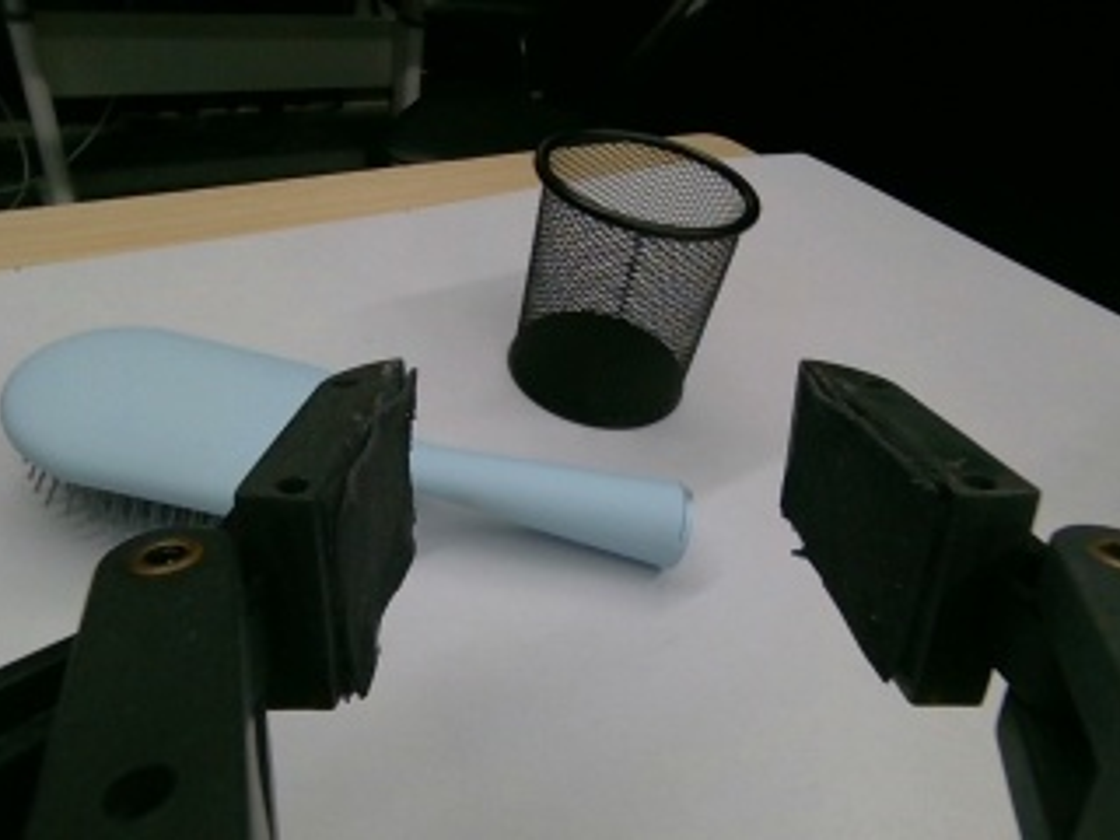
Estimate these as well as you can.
**In which direction, left or right, would the pale blue hairbrush handle travel across the frame if it were brought toward the middle?
(a) left
(b) right**
b

**If the photo were rotated 180 degrees, would the cup be to the right or left of the pale blue hairbrush handle?
(a) right
(b) left**
b

